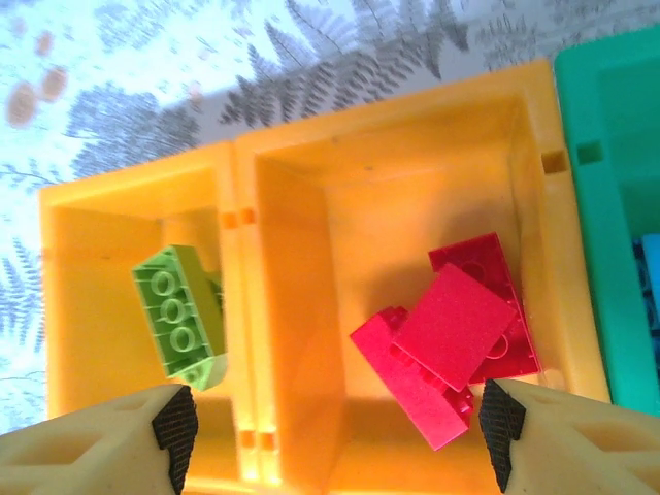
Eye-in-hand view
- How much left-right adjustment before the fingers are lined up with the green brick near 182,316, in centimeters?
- left by 8.0 centimeters
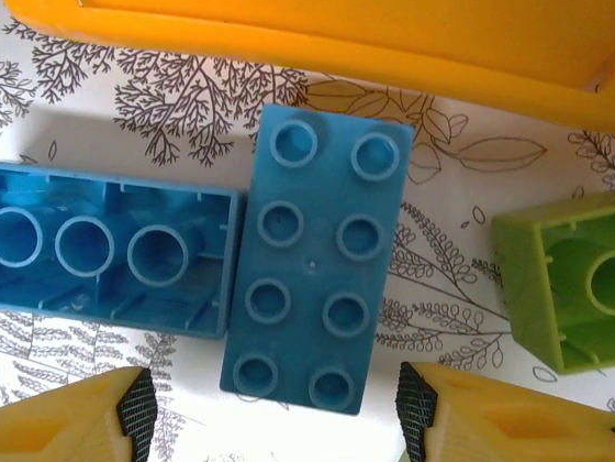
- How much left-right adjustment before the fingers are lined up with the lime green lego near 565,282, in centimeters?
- right by 6.0 centimeters
